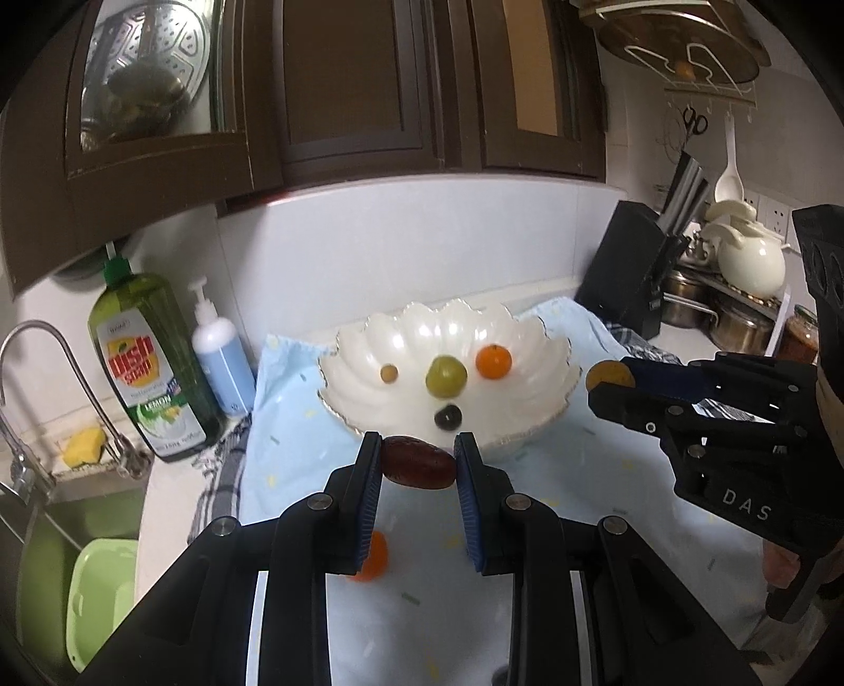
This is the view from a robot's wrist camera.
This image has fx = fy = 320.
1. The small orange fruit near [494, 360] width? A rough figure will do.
46 mm.
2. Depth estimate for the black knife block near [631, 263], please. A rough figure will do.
428 mm.
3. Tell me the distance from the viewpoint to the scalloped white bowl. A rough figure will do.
355 mm.
